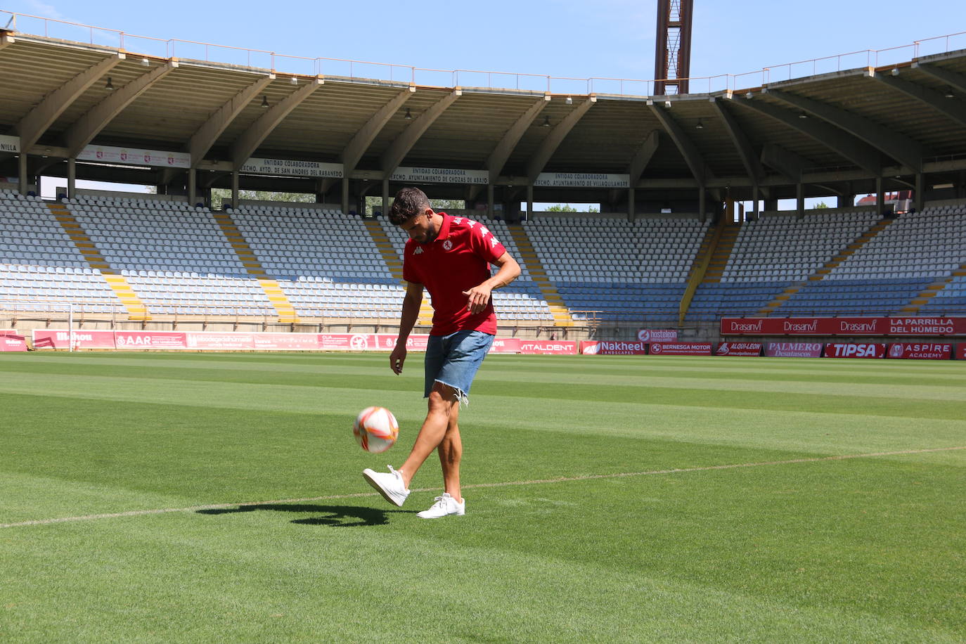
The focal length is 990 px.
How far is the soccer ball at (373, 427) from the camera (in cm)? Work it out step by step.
Opposite edges: (375, 406), (375, 453)
True span ~ 30.1 cm
Span in pixels = 453 - 406 = 47 px
Distance from the camera = focal length * true span / span in pixels = 990 * 30.1 / 47 = 634.0 cm
